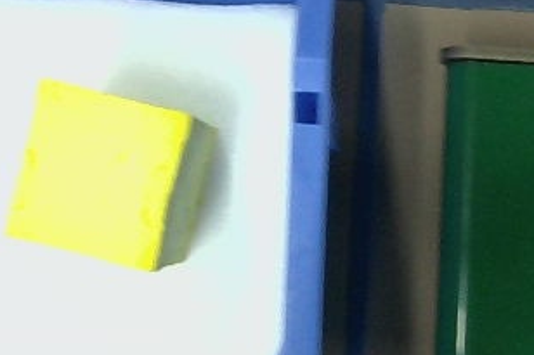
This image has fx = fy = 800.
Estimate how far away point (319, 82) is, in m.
0.26
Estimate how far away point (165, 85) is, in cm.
36.2
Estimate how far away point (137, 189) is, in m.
0.30
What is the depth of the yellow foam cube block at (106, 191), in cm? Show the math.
True span ≈ 6.0 cm
Opposite edges: (91, 255), (129, 100)
Span in pixels = √((129 - 91)² + (255 - 100)²) = 160 px
Distance = focal length · true span / span in pixels = 800 · 6.0 / 160 = 30.0 cm
